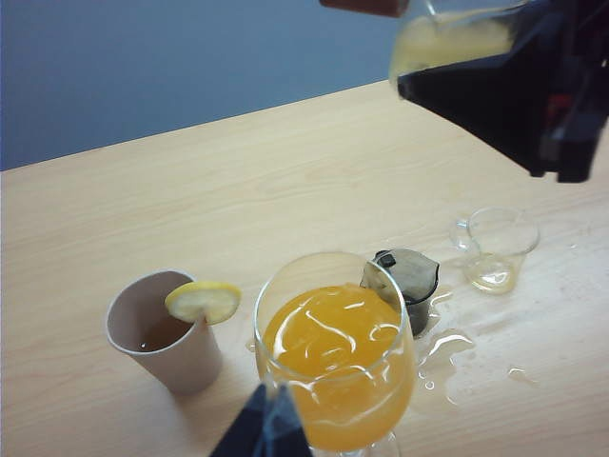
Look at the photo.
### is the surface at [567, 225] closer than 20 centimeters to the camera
No

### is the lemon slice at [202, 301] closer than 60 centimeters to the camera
Yes

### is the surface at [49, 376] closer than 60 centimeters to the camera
Yes

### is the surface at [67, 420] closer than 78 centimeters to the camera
Yes

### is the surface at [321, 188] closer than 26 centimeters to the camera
No

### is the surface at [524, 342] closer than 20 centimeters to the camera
No

